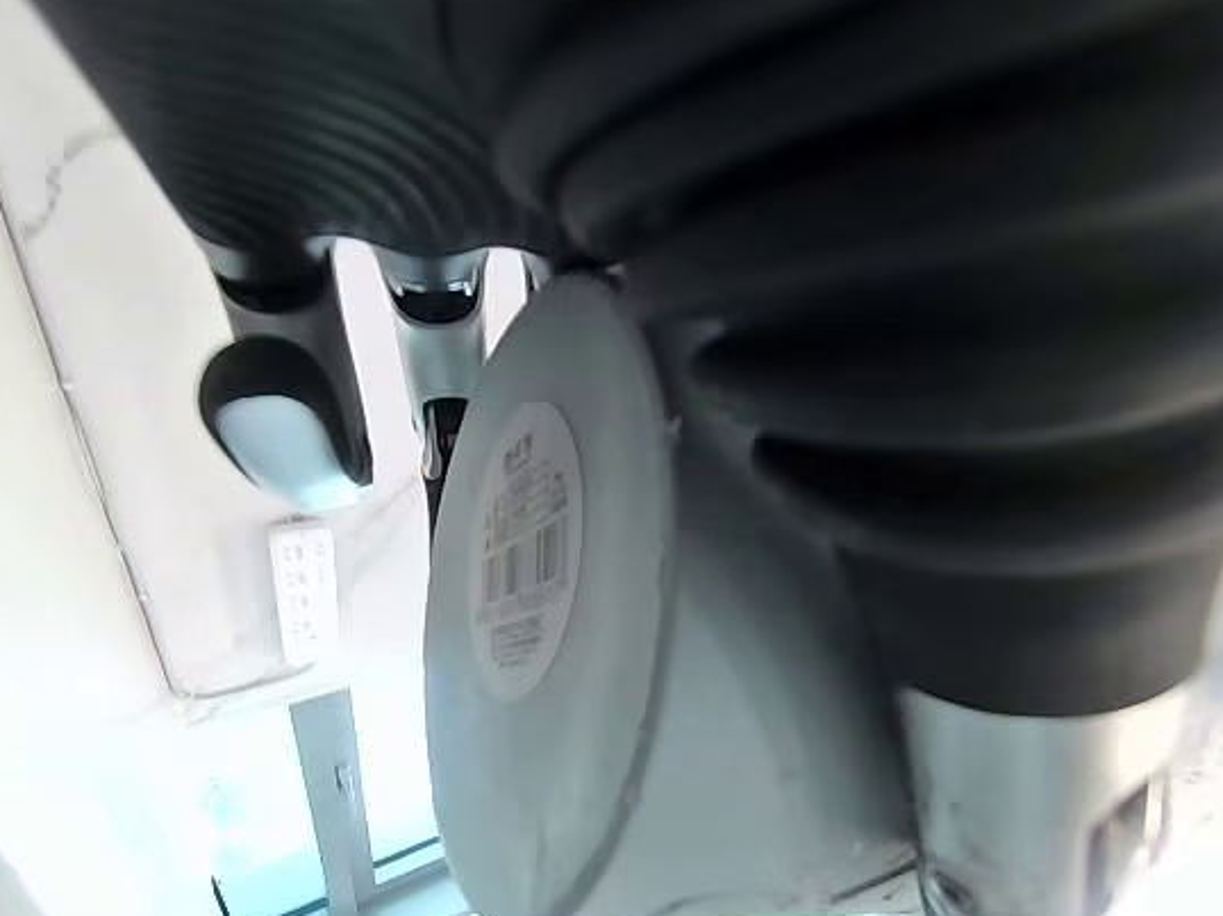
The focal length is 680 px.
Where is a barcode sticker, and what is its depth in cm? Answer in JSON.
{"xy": [526, 573], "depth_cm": 9.4}
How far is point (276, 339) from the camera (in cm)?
11.4
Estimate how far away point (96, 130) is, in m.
0.53
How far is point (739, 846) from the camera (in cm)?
7.7
